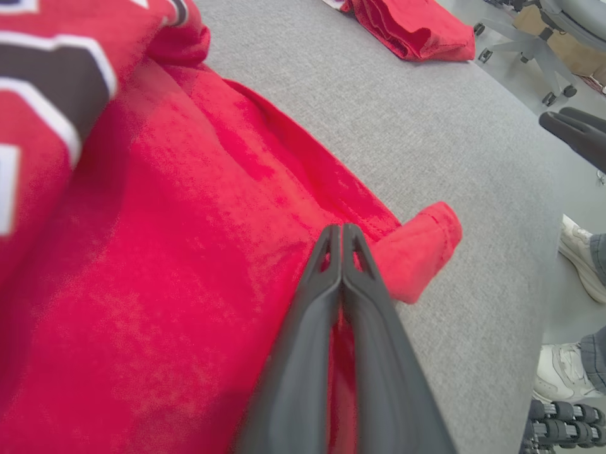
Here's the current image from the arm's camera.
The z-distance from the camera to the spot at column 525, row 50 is 133 cm.
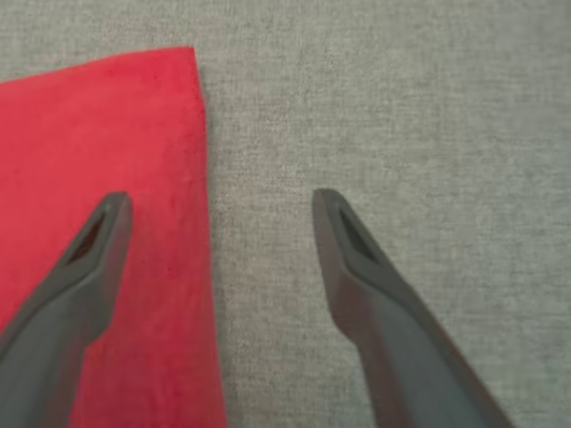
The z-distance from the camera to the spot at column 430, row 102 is 15 cm.
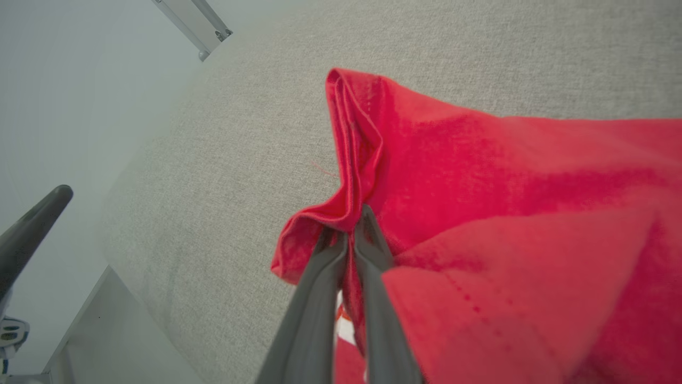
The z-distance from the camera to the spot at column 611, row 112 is 13 cm.
